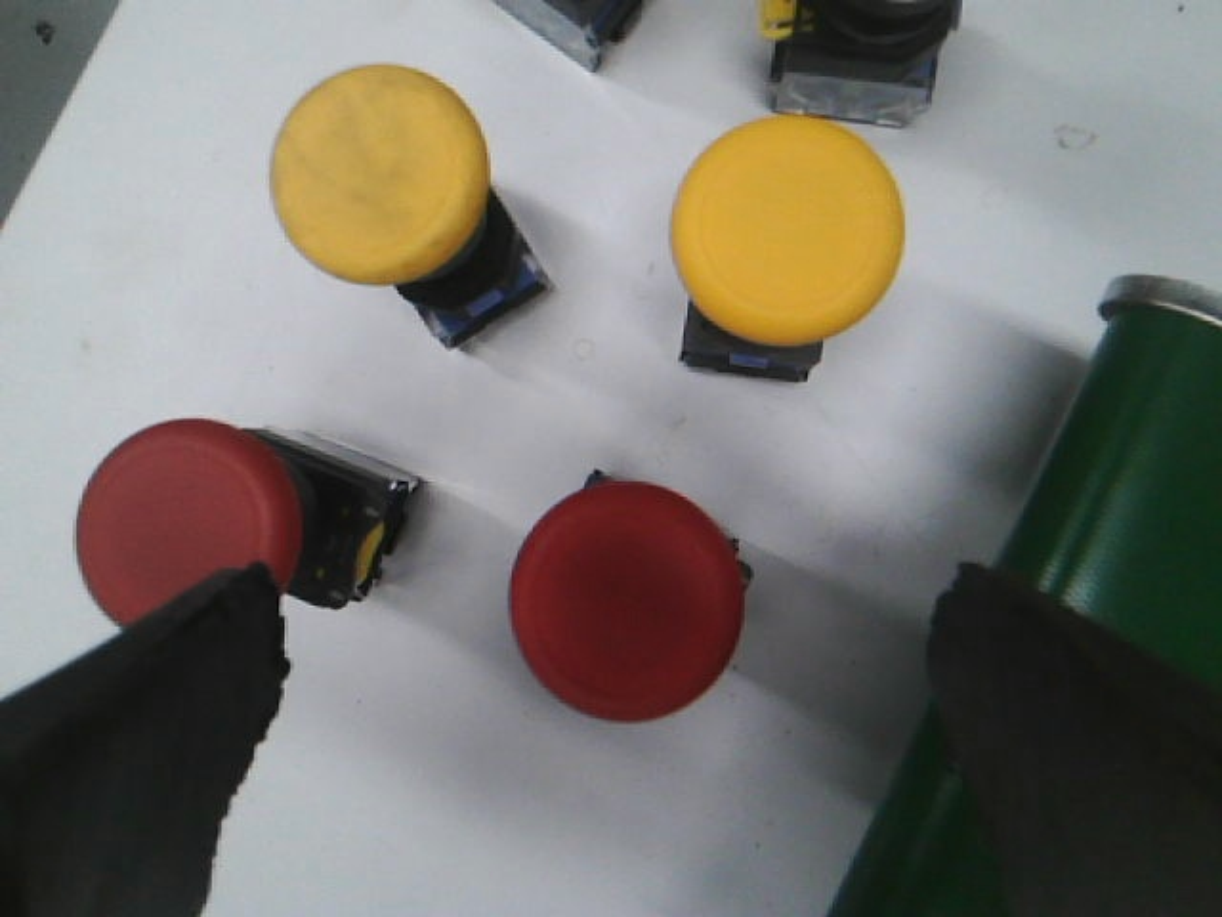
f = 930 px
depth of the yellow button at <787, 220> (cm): 15.3
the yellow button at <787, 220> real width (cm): 3.7
